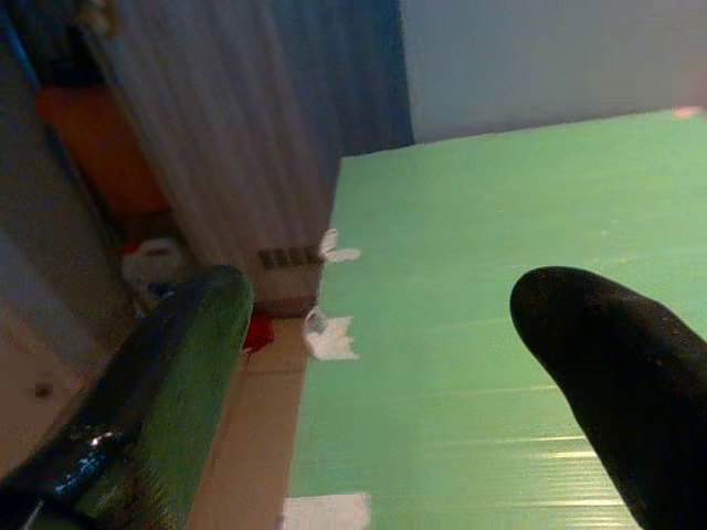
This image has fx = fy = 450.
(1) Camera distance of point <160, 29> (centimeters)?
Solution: 75.1 centimeters
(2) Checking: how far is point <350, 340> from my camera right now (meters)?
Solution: 0.349 meters
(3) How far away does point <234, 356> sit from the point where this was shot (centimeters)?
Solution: 9.4 centimeters
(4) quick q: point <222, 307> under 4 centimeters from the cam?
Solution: no
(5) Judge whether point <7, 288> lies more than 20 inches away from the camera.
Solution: yes
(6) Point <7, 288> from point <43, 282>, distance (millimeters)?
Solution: 74 millimeters
